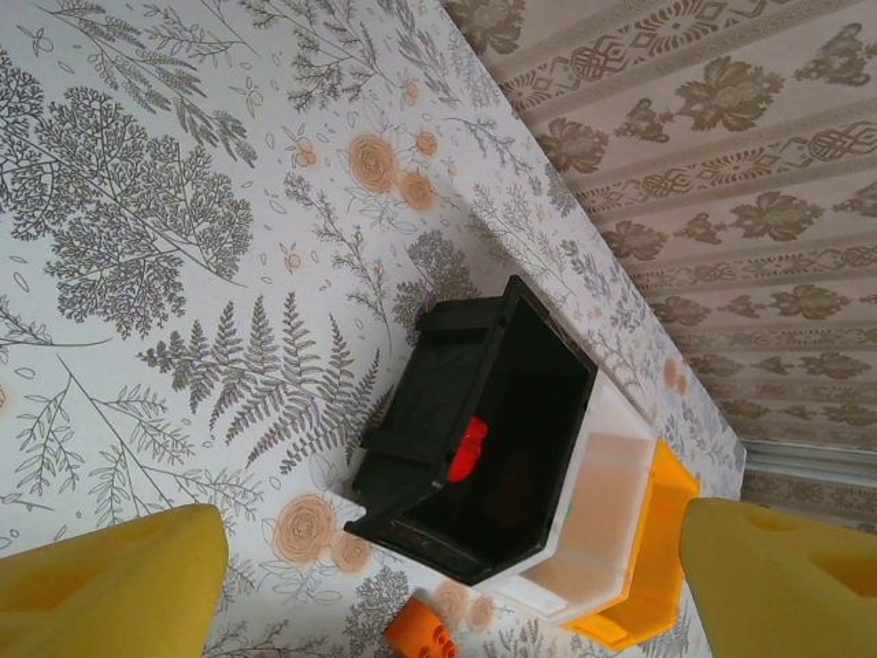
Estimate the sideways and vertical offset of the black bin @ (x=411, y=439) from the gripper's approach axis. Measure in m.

The alignment correction needed for the black bin @ (x=411, y=439) in the gripper's frame is 0.02 meters to the left and 0.12 meters down.

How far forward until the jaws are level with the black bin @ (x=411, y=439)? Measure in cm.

Around 18 centimeters to go.

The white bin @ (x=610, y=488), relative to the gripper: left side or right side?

My answer: right.

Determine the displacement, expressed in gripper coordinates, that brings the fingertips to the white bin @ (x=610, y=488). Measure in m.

The hand-frame displacement from the fingertips to the white bin @ (x=610, y=488) is 0.15 meters to the right, 0.26 meters down and 0.30 meters forward.

